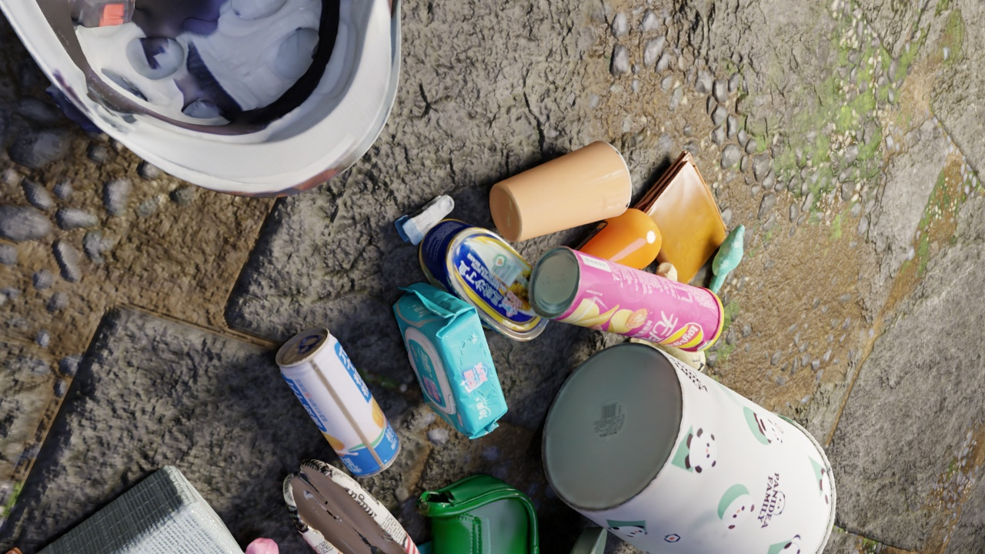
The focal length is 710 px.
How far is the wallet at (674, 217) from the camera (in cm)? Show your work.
Opposite edges: (683, 151), (688, 283)
True size across the view ≈ 15.3 cm
Size in the image = √((688 − 683)² + (283 − 151)²) = 132 px
Distance = focal length × true size / size in the image = 710 × 15.3 / 132 = 82.3 cm
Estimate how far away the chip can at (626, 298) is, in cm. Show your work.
Opposite edges: (531, 273), (721, 331)
True size across the view ≈ 19.7 cm
Size in the image = √((721 − 531)² + (331 − 273)²) = 199 px
Distance = focal length × true size / size in the image = 710 × 19.7 / 199 = 70.3 cm
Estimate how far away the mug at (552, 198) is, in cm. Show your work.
Opposite edges: (495, 225), (629, 169)
True size across the view ≈ 14.1 cm
Size in the image = √((629 − 495)² + (225 − 169)²) = 145 px
Distance = focal length × true size / size in the image = 710 × 14.1 / 145 = 69.0 cm
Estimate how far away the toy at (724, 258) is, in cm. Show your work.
Opposite edges: (744, 227), (711, 290)
True size across the view ≈ 8.9 cm
Size in the image = √((744 − 711)² + (290 − 227)²) = 71 px
Distance = focal length × true size / size in the image = 710 × 8.9 / 71 = 89.0 cm
